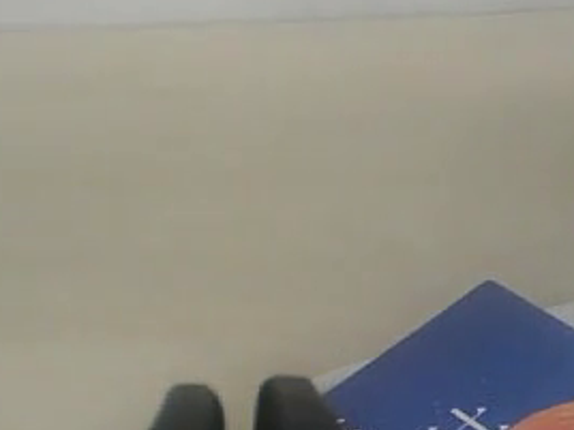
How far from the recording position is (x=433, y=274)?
1.482 ft

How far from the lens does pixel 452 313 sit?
39.4cm

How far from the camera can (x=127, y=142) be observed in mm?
556

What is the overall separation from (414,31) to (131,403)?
36.3 cm

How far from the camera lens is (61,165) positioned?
53.6 centimetres

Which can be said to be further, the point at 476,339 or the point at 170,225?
the point at 170,225

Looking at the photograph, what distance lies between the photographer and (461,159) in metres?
0.533

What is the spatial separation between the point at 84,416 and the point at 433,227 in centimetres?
18.5

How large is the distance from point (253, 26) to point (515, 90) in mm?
181

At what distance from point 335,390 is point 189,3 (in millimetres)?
381

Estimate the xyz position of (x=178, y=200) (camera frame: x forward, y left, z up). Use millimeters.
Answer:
(506, 52, 7)

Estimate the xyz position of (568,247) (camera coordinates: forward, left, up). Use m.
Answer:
(0.468, -0.123, -0.014)

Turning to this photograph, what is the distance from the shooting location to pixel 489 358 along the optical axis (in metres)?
0.373

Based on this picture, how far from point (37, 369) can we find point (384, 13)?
37.6 centimetres

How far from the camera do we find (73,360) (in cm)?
40.9

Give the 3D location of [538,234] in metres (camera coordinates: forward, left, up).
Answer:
(0.476, -0.112, -0.009)

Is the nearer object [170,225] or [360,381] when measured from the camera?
[360,381]

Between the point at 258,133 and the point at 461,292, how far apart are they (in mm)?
167

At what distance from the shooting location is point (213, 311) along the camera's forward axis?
433mm

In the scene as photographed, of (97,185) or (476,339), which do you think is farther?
(97,185)

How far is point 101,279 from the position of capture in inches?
17.90
